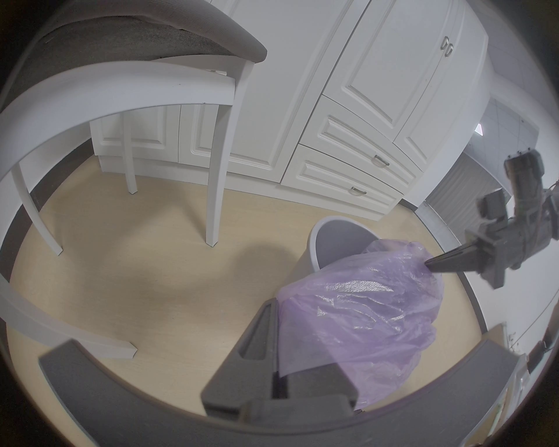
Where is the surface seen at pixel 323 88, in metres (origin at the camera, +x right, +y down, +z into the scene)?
(0.140, -0.426, 0.362)

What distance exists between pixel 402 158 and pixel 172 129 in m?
0.971

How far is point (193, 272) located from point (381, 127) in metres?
0.809

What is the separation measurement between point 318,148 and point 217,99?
1.481 feet

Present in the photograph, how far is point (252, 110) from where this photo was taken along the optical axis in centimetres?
39.0

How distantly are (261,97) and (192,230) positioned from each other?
1.463 feet

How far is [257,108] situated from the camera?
387mm

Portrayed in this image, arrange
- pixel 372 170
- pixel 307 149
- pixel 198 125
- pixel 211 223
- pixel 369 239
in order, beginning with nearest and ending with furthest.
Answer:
pixel 369 239 < pixel 211 223 < pixel 198 125 < pixel 307 149 < pixel 372 170

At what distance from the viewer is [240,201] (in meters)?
0.577

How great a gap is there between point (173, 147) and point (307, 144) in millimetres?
472

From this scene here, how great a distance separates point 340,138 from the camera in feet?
1.619

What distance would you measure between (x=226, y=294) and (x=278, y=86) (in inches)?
22.99

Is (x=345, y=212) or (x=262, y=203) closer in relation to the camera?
(x=262, y=203)

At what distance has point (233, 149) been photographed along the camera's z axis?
476 millimetres

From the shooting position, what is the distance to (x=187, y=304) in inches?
10.95

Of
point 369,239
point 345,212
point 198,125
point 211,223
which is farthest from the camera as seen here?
point 345,212

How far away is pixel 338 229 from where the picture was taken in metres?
0.300

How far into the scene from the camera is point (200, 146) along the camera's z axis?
0.442 meters

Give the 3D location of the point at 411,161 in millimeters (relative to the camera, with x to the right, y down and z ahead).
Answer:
(695, -330, 593)

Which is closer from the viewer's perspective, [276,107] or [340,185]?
[276,107]

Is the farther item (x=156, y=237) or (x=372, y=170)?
(x=372, y=170)

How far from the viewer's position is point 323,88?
36.2 centimetres

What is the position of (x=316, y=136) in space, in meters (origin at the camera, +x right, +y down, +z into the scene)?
(0.134, -0.312, 0.479)
